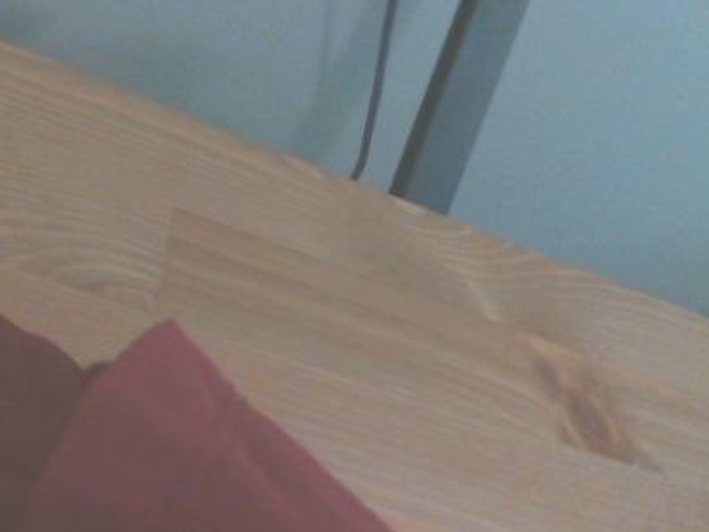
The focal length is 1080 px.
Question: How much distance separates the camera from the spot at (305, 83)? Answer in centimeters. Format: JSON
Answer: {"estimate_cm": 73.6}

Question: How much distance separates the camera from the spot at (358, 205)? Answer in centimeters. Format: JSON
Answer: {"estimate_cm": 39.4}

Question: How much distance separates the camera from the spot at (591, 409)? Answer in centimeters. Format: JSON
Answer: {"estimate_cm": 40.2}

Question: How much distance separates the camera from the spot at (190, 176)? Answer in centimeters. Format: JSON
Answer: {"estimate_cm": 36.1}

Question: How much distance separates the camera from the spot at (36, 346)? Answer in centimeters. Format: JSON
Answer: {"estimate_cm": 29.5}

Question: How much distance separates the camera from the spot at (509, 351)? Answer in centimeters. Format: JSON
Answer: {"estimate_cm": 39.5}

